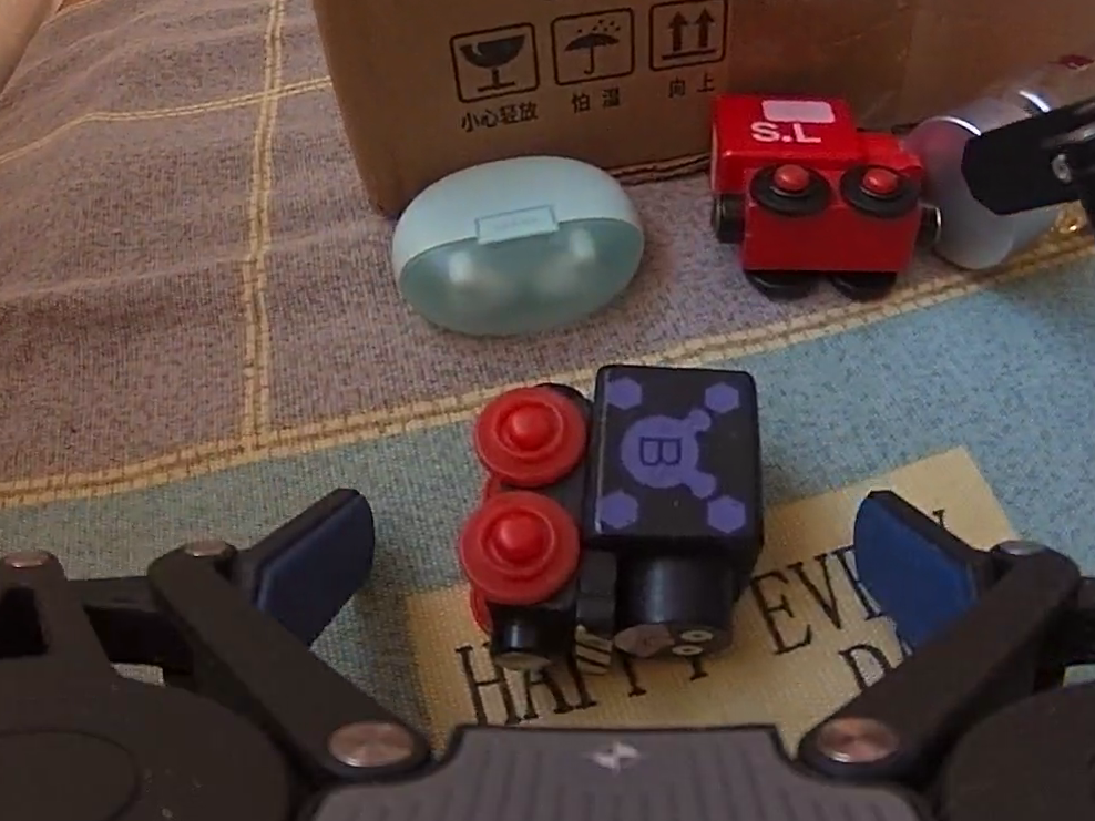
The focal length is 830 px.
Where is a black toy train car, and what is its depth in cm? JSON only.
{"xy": [614, 529], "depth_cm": 12.2}
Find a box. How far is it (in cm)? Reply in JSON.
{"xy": [590, 39], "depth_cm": 19.1}
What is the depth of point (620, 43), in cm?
19.4
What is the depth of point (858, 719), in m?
0.063
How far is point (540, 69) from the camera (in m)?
0.194
